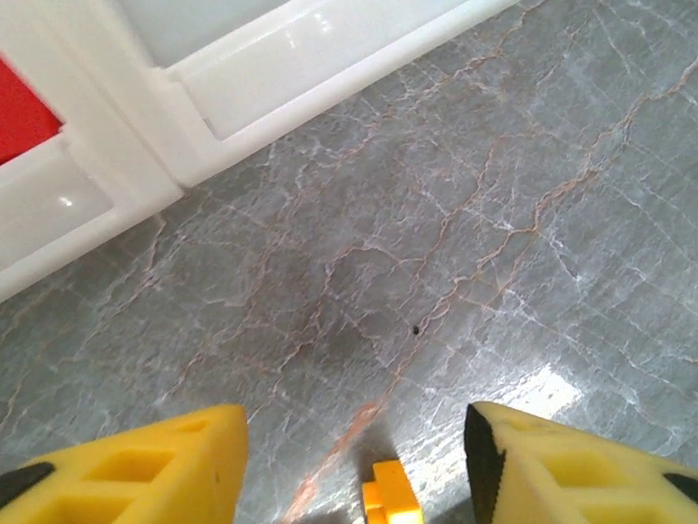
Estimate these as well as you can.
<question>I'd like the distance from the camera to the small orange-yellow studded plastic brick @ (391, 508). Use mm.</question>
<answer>The camera is 116 mm from the small orange-yellow studded plastic brick @ (391, 508).</answer>
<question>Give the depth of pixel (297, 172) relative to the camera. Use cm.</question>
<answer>Roughly 14.8 cm from the viewpoint.</answer>
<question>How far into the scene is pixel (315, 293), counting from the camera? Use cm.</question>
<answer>I'd estimate 14.7 cm.</answer>
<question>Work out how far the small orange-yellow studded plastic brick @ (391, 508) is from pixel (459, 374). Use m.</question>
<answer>I get 0.050 m.</answer>
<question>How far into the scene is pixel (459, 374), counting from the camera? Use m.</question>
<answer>About 0.149 m from the camera.</answer>
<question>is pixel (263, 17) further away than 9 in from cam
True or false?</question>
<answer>false</answer>
